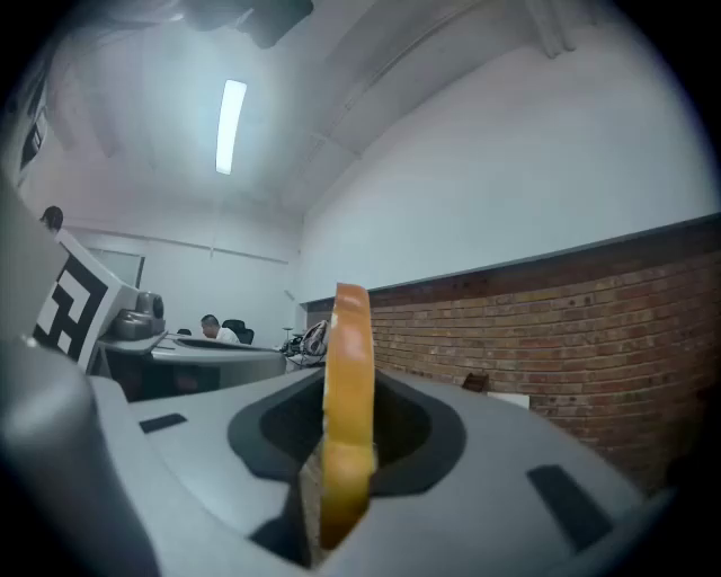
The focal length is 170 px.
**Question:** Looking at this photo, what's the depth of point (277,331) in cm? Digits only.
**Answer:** 242

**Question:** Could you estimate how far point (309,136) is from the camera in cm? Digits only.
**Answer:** 151

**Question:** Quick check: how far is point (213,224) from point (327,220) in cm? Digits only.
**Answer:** 173

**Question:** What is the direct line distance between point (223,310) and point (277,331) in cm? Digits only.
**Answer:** 84

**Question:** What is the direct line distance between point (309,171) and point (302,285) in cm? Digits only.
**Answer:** 164

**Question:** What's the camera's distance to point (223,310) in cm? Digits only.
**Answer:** 198

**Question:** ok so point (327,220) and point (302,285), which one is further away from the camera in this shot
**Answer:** point (302,285)

